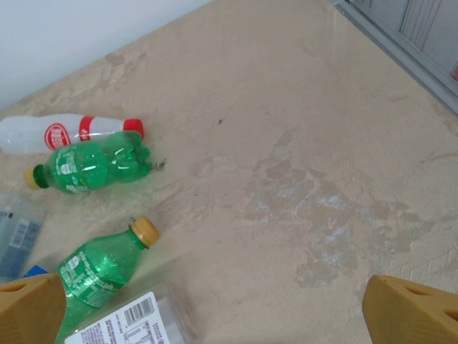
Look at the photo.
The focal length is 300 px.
Suppose a hand presses on the camera-view left side of the red cap at (x=132, y=124) and shoves it sideways; will the red cap at (x=132, y=124) go toward the gripper or away from the gripper?

Toward the gripper.

If the red cap at (x=132, y=124) were shoved straight away from the white bottle at (x=20, y=134), which way would it slide in the camera's view, left or right?

Right.

In the camera's view, shifting the gripper which way, left or right, would widen the sideways gap to the green bottle at (x=79, y=167)?

Right.

